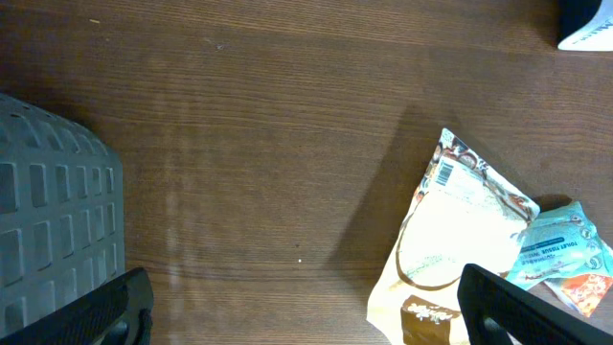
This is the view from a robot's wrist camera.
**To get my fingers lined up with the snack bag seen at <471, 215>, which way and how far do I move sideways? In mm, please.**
Approximately 167 mm to the right.

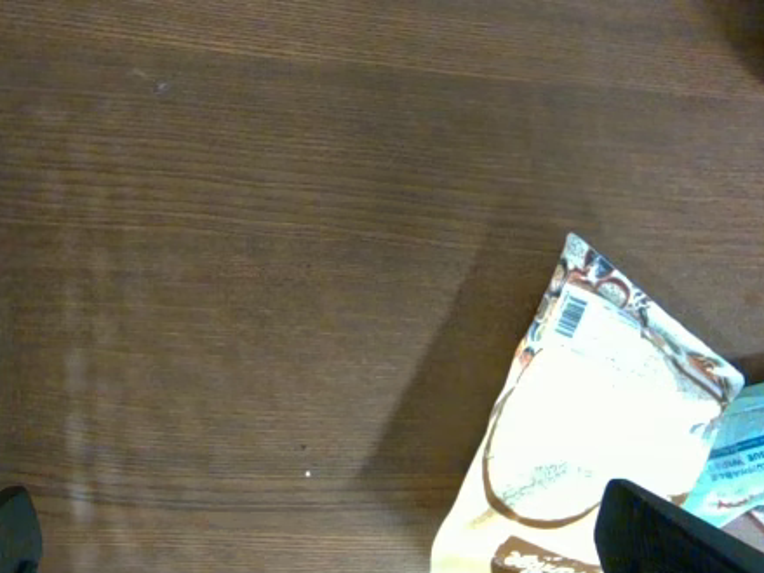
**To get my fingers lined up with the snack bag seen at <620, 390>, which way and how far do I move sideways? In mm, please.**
Approximately 167 mm to the right.

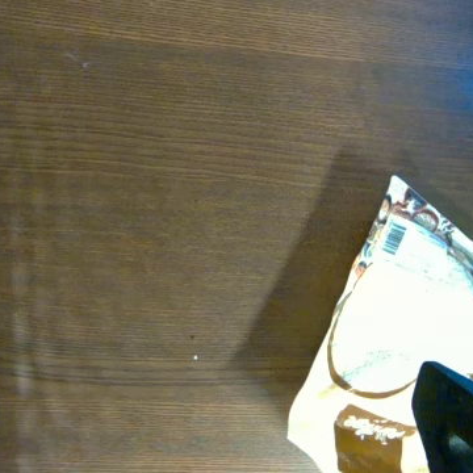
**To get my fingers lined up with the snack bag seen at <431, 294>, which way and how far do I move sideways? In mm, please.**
Approximately 167 mm to the right.

